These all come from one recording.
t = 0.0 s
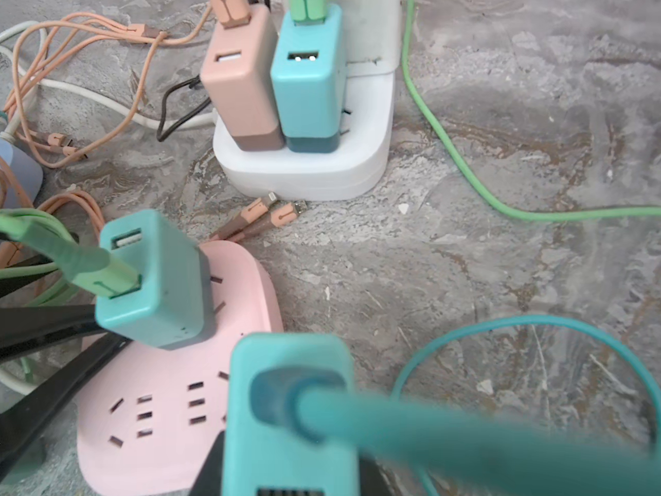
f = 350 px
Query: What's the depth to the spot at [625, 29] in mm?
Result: 215 mm.
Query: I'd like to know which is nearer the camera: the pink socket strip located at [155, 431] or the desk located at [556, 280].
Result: The pink socket strip.
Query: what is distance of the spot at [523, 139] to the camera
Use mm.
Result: 198 mm.
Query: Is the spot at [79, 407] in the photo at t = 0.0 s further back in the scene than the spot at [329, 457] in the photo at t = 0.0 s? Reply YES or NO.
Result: YES.
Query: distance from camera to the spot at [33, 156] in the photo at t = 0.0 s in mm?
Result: 246 mm.
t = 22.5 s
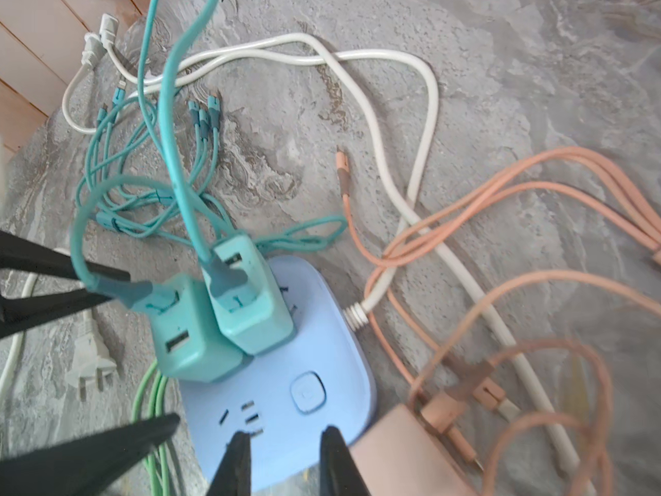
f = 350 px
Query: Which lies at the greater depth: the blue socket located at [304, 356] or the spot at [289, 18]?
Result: The spot at [289, 18].
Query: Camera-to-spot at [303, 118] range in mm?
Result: 265 mm.
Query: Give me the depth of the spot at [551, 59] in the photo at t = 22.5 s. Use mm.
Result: 232 mm.
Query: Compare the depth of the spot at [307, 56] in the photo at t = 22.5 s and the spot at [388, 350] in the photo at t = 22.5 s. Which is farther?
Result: The spot at [307, 56] in the photo at t = 22.5 s.
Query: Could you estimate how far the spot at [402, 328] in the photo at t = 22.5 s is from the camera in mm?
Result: 196 mm.
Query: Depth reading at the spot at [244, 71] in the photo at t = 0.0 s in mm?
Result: 134 mm.
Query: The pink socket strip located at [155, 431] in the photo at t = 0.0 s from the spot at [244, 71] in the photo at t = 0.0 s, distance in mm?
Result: 144 mm.
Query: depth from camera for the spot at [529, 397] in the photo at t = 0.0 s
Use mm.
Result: 153 mm.
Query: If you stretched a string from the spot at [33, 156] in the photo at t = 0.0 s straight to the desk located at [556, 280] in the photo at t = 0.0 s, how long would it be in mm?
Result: 356 mm.
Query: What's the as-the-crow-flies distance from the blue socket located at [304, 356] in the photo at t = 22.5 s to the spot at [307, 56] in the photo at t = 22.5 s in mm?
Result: 221 mm.
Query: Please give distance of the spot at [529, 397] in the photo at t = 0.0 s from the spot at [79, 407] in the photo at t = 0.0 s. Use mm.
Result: 194 mm.
